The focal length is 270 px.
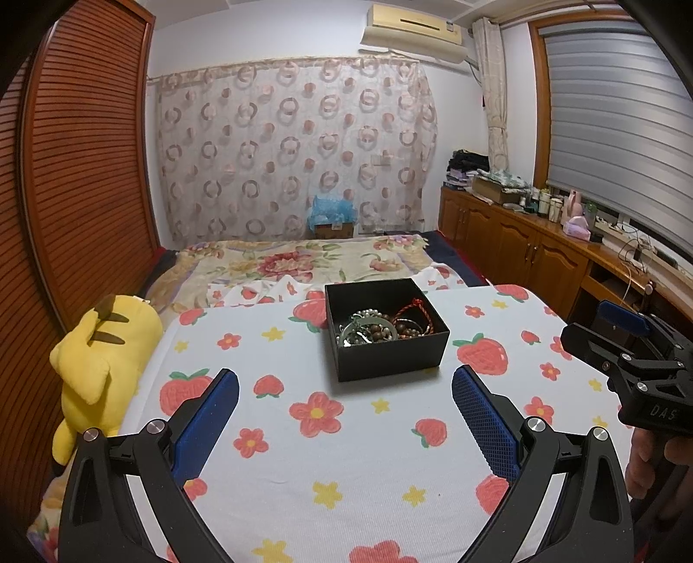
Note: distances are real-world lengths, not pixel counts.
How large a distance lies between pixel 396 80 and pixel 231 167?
4.930ft

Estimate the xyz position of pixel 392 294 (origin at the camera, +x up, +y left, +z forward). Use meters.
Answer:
(0.001, -0.067, 0.388)

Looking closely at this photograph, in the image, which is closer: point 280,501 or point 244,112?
point 280,501

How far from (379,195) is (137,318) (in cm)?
197.9

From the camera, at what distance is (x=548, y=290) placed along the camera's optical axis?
1160 mm

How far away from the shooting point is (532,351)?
1.046 ft

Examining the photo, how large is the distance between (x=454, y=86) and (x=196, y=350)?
2.611m

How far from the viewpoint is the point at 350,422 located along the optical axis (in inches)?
9.77

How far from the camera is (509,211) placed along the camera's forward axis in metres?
1.413

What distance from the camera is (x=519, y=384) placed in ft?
0.897

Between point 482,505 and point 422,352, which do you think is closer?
point 482,505

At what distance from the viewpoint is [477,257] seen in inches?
71.31

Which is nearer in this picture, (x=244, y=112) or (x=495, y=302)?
(x=495, y=302)

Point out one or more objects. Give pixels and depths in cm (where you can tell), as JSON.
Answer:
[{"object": "strawberry-and-flower cloth", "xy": [346, 454], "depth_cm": 21.7}, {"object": "yellow plush", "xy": [103, 351]}, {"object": "lidless black box", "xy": [385, 326], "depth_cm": 33.3}]

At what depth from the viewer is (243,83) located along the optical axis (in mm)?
1436

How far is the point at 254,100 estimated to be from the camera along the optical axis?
1535 millimetres

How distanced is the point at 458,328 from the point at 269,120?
2018 mm

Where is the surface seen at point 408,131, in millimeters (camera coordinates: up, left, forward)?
(1327, -503, 1836)
